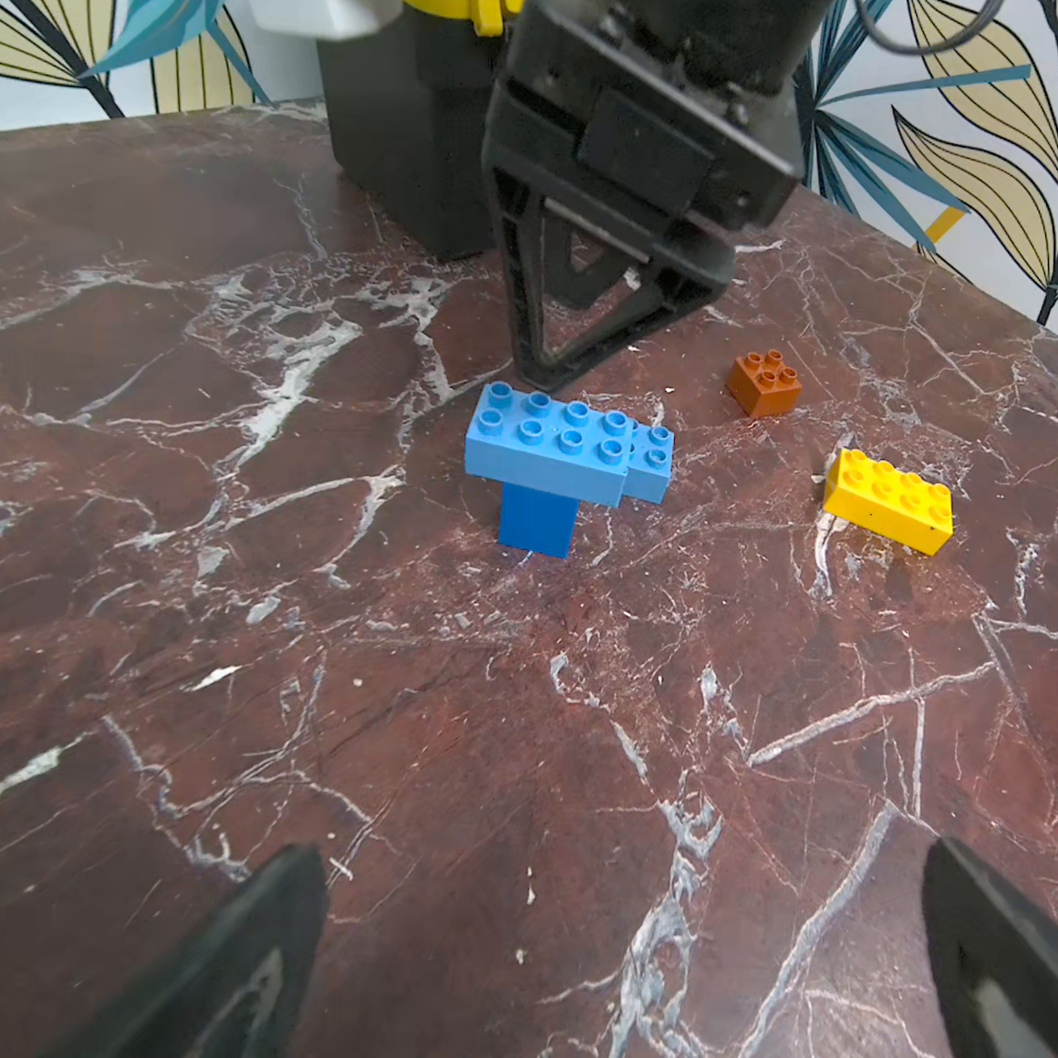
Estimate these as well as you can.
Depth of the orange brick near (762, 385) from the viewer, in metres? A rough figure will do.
0.37 metres
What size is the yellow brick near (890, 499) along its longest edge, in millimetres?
70 millimetres
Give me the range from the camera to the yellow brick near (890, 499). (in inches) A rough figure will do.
13 inches
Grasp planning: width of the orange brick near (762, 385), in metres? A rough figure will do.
0.04 metres
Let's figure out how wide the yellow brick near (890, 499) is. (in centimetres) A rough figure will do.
4 centimetres
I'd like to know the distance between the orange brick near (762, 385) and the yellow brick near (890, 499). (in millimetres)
96 millimetres
